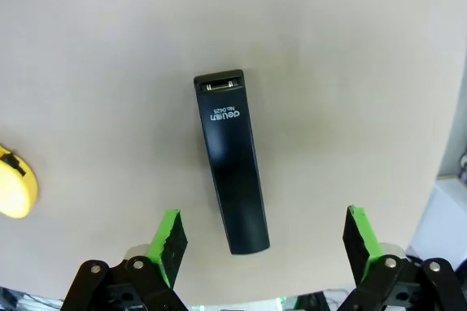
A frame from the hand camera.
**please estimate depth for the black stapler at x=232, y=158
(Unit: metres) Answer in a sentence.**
From the viewpoint of this photo, the black stapler at x=232, y=158 is 0.168 metres away.

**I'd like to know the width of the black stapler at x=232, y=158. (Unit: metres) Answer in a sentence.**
The width of the black stapler at x=232, y=158 is 0.027 metres.

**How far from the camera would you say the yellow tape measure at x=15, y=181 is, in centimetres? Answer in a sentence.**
The distance from the camera to the yellow tape measure at x=15, y=181 is 17.0 centimetres.

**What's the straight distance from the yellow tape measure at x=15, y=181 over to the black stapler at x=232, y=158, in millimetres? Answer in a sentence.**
A string stretched from the yellow tape measure at x=15, y=181 to the black stapler at x=232, y=158 would measure 178 millimetres.

